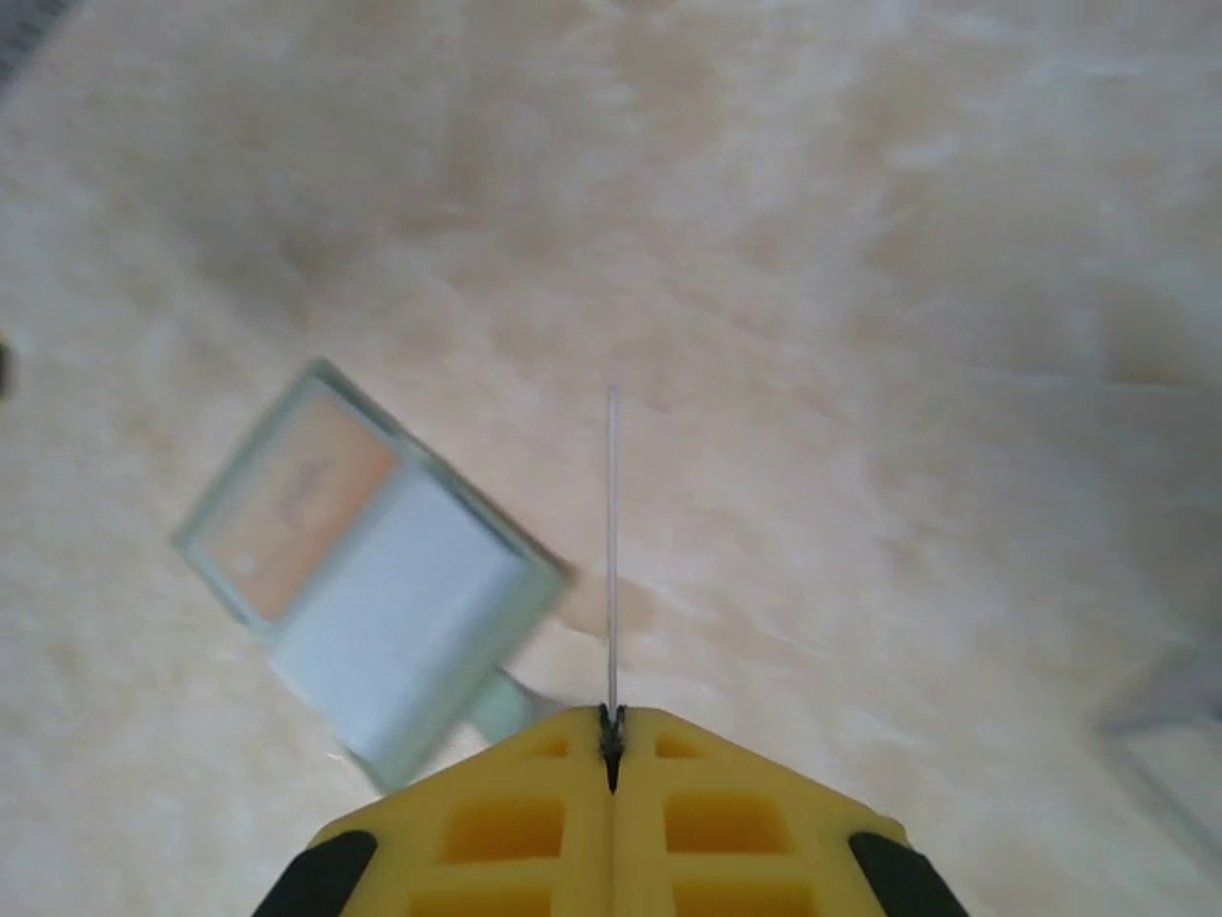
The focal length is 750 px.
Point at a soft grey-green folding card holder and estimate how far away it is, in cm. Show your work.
Pixel: (388, 591)
Edges: (292, 687), (470, 488)
Apparent size = √((470 − 292)² + (687 − 488)²) = 267 px
Physical size ≈ 10.7 cm
Depth = focal length × physical size ÷ apparent size = 750 × 10.7 ÷ 267 = 30.1 cm
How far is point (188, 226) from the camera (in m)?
0.387
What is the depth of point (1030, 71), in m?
0.270
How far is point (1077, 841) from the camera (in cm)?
21.1
